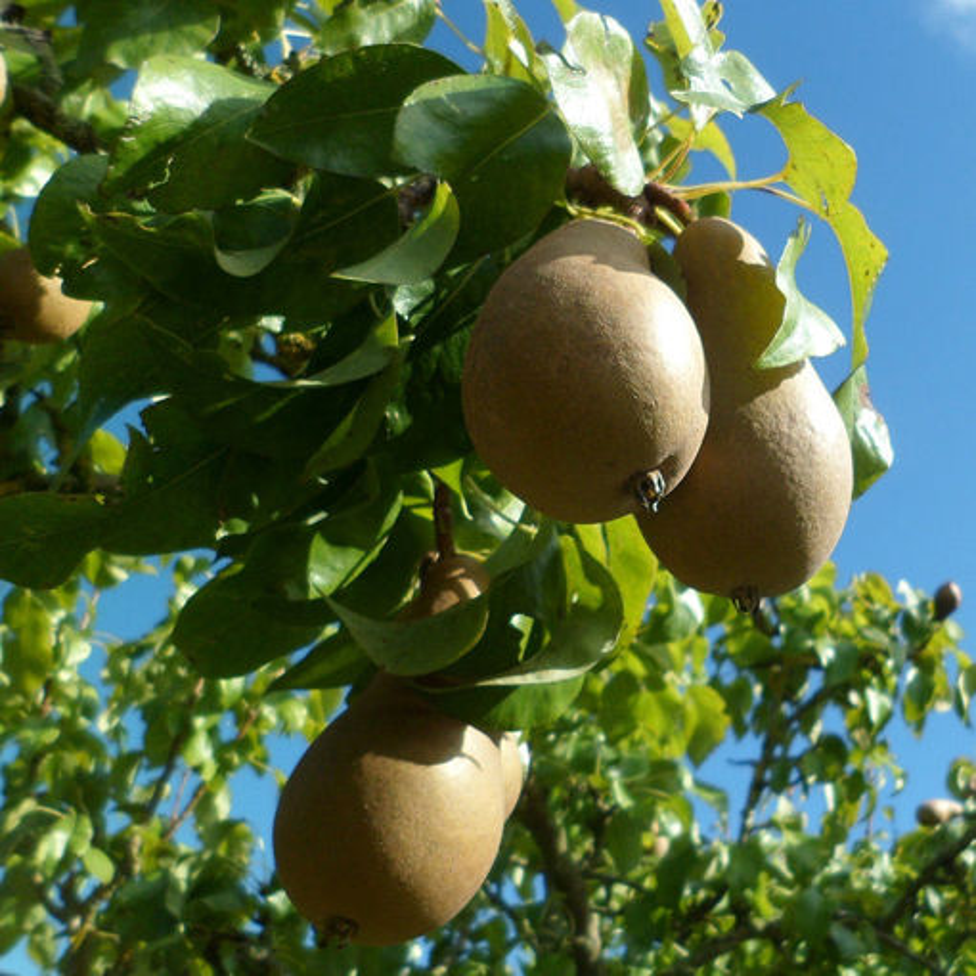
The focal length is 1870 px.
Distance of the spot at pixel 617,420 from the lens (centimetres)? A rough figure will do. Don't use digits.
forty-eight centimetres
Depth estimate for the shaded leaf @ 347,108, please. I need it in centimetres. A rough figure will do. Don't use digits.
fifty-four centimetres
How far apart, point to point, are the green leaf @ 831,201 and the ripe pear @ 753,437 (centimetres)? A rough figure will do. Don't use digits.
nine centimetres
